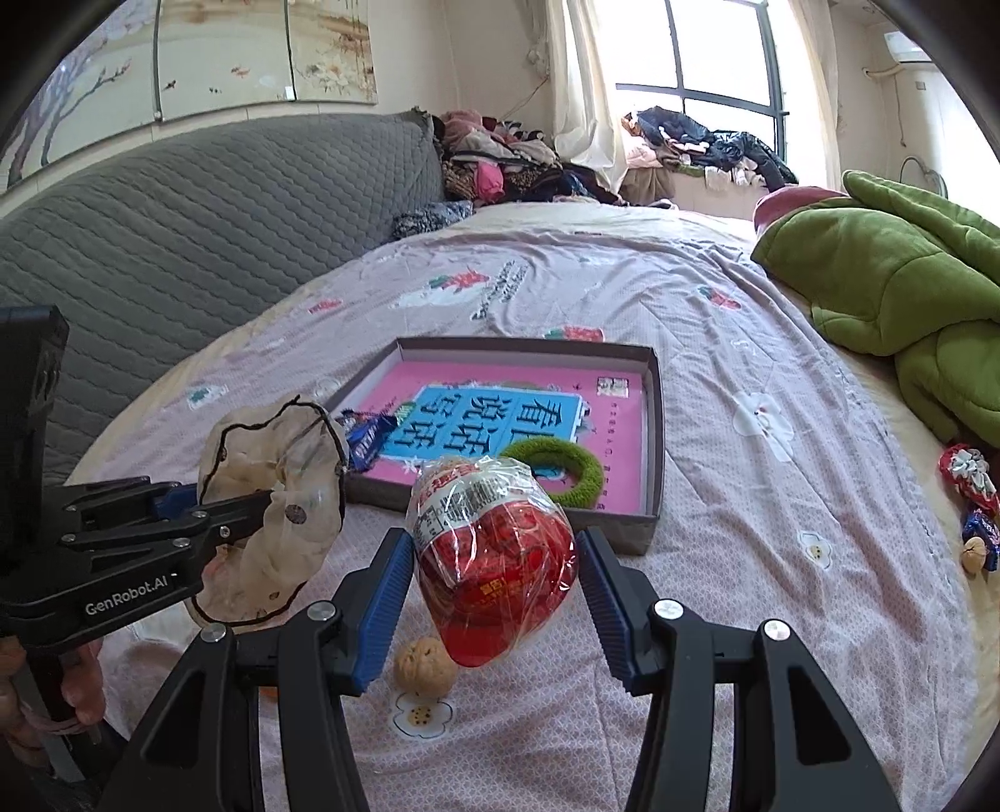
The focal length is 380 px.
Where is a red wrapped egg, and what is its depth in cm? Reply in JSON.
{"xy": [494, 550], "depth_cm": 10.6}
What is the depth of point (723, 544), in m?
0.213
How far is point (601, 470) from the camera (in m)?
0.253
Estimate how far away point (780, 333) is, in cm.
41.4
